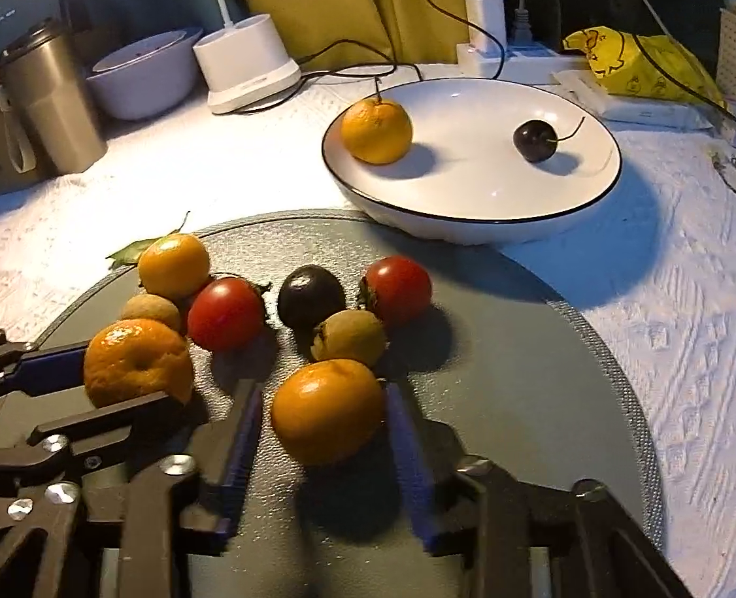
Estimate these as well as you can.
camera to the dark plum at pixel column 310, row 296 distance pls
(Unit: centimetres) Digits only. 15.5
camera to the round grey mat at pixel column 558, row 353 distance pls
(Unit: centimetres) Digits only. 14.6
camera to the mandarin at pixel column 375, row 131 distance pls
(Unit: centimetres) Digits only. 22.0
